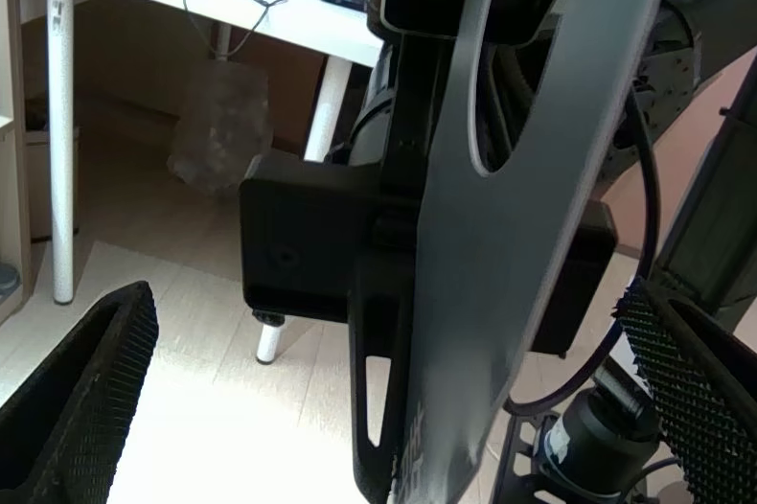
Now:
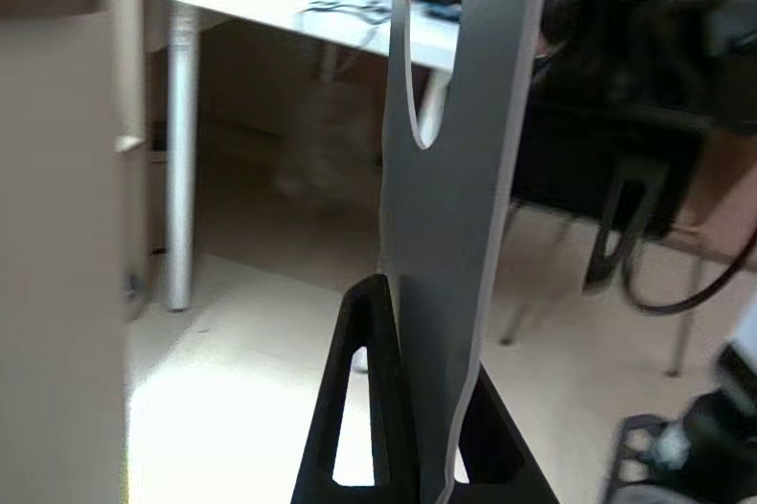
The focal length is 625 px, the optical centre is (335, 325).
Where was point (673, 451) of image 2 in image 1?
[558, 444]
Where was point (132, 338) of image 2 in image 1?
[14, 335]
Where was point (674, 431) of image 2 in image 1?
[558, 425]
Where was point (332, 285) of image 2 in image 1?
[229, 273]
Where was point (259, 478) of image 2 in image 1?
[154, 479]
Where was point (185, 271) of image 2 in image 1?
[69, 260]
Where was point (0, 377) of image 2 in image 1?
out of view
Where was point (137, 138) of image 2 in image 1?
[8, 117]
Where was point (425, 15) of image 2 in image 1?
[323, 0]
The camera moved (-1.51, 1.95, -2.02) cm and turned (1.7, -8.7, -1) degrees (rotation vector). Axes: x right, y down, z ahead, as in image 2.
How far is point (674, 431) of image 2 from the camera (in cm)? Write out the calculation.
Same point in image 1: (558, 425)
Lens distortion: small
Without the rotation = (558, 425) rotated by (-1.7, 8.7, 1) degrees = (672, 457)
Parallax in y = 457 − 431 = 26 px
Pixels from centre = 457 − 325 = 132 px
Depth = (focal length × move down − pixels from centre × move ahead) / parallax = (625 × 1.95 − 132 × (-2.02)) / 26 = (1218.75 − (-266.64)) / 26 = 1485.39 / 26 = 57.1 cm
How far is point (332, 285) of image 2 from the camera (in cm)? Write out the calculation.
Same point in image 1: (229, 273)
Lens distortion: small
Without the rotation = (229, 273) rotated by (-1.7, 8.7, 1) degrees = (326, 291)
Parallax in x = 326 − 332 = -6 px, too small to triangulate
Depth ≈ 166.4 cm
